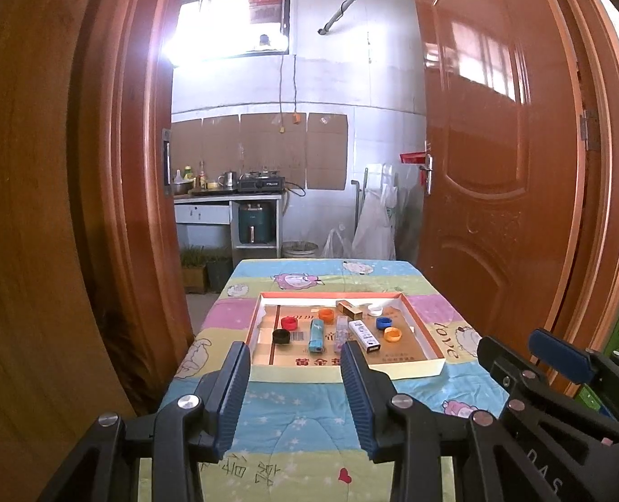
Prompt: If you measured from the camera, would the spot near (316, 338) or the surface at (381, 150) be closer?
Response: The spot near (316, 338)

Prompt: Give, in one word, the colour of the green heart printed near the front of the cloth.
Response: Red

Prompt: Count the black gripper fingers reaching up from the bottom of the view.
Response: Two fingers

Prompt: Find the depth of the surface at (324, 349).
Response: About 0.426m

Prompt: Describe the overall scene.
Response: A table covered with a colourful cartoon cloth stands by an open, glossy brown door, with a shallow cardboard tray of small objects on top. Behind it is a white-walled room with a counter holding kitchen items. Black gripper parts show at the bottom of the view.

Prompt: The shallow cardboard tray near (434, 350) vs the pastel cartoon quilt near (300, 449): how much deeper into the scene is the first?
Response: About 0.142m

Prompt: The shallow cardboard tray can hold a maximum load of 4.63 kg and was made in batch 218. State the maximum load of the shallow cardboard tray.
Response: The tray's maximum load is 4.63 kg.

Prompt: Between the kitchen counter near (228, 196) and the brown box near (349, 307), which is nearer the lens?
Response: The brown box

